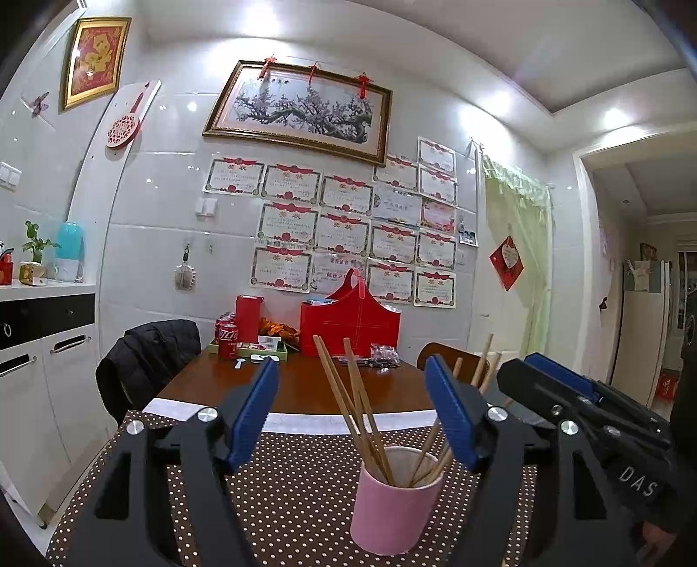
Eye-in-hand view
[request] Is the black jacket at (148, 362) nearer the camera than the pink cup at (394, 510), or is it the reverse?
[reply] Between the black jacket at (148, 362) and the pink cup at (394, 510), the lens is nearest to the pink cup.
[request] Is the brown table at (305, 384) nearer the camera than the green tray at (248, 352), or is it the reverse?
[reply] Between the brown table at (305, 384) and the green tray at (248, 352), the lens is nearest to the brown table.
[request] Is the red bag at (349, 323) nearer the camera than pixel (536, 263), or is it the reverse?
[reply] Between the red bag at (349, 323) and pixel (536, 263), the lens is nearest to the red bag at (349, 323).
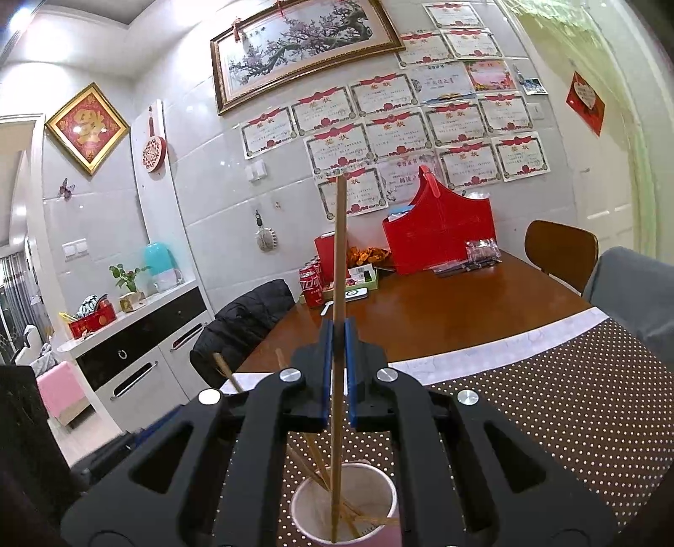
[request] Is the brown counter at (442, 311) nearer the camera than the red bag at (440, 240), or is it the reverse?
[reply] Between the brown counter at (442, 311) and the red bag at (440, 240), the lens is nearest to the brown counter.
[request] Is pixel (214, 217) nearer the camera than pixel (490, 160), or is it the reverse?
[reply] Between pixel (214, 217) and pixel (490, 160), the lens is nearest to pixel (490, 160).
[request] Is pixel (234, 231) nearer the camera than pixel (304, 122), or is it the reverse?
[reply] Between pixel (234, 231) and pixel (304, 122), the lens is nearest to pixel (304, 122).
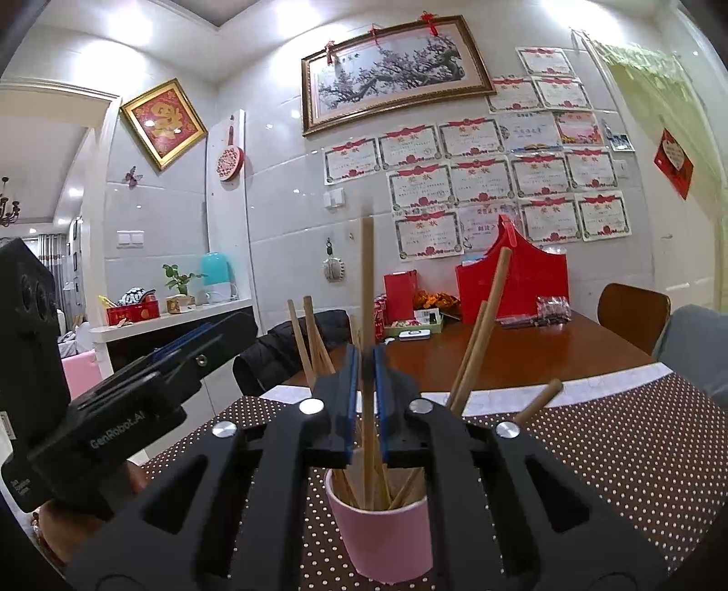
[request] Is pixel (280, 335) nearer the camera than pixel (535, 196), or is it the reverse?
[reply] Between pixel (280, 335) and pixel (535, 196), the lens is nearest to pixel (280, 335).
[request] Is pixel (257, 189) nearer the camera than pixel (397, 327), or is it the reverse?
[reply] Between pixel (257, 189) and pixel (397, 327), the lens is nearest to pixel (397, 327).
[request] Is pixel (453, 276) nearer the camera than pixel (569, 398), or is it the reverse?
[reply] Between pixel (453, 276) and pixel (569, 398), the lens is nearest to pixel (569, 398).
